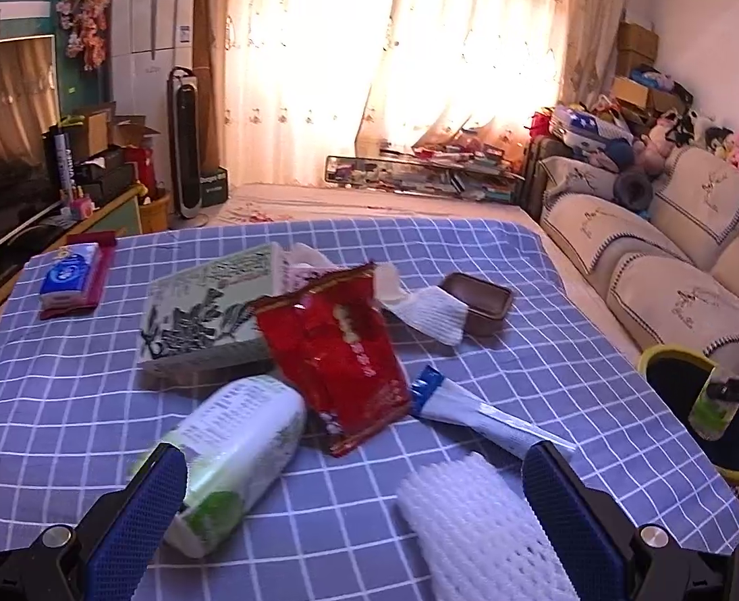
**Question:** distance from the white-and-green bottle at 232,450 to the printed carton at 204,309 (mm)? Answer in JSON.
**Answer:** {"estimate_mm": 119}

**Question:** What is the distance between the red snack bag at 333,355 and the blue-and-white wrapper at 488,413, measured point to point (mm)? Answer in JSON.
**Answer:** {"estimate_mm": 108}

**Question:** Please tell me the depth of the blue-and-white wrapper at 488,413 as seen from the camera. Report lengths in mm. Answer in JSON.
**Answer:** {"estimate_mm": 256}

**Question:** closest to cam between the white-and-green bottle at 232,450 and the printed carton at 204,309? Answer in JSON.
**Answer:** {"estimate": "white-and-green bottle"}

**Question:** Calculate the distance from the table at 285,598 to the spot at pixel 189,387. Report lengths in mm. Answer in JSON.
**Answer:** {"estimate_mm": 172}

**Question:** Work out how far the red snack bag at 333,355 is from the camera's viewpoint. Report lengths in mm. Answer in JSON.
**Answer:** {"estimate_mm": 250}

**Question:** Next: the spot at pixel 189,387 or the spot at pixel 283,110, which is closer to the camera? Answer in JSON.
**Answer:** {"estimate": "spot at pixel 189,387"}

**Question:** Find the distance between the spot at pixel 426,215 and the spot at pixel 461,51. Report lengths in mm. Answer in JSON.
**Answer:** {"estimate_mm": 1273}

